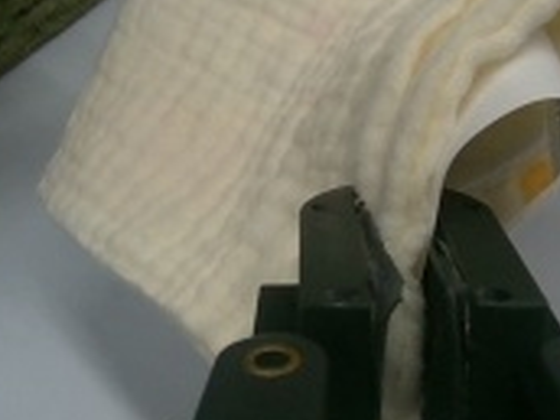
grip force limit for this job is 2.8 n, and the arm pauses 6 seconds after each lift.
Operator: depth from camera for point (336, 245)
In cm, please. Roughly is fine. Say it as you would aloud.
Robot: nine centimetres
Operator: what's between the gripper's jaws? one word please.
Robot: cloth
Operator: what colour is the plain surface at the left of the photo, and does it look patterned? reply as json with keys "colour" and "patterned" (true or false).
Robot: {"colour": "grey", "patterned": false}
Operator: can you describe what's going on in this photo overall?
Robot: a black gripper is pinching a crinkly cream cloth, which spreads out over a plain greyish surface. to the right there's a curved white edge with something orange behind it, and a dark green textured patch shows in the top left corner. the picture is a bit blurry.
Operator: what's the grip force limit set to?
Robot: 2.8 n
